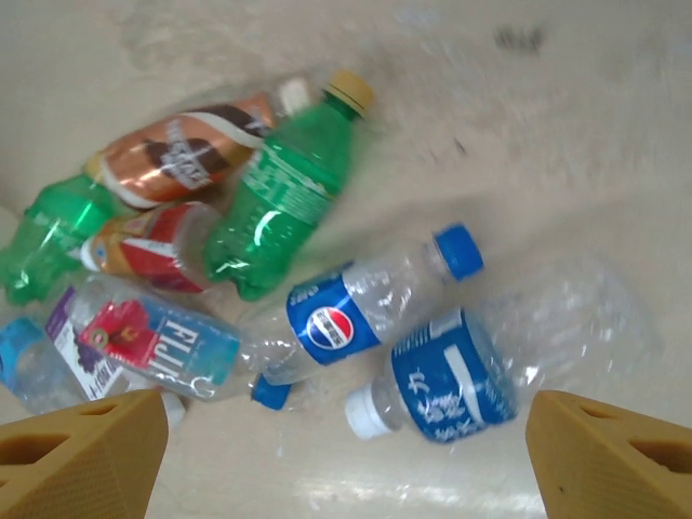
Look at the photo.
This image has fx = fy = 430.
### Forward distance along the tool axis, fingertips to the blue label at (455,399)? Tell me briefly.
8.6cm or so.

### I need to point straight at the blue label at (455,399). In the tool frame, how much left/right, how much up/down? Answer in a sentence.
You'd move 5.3cm right and 8.3cm down.

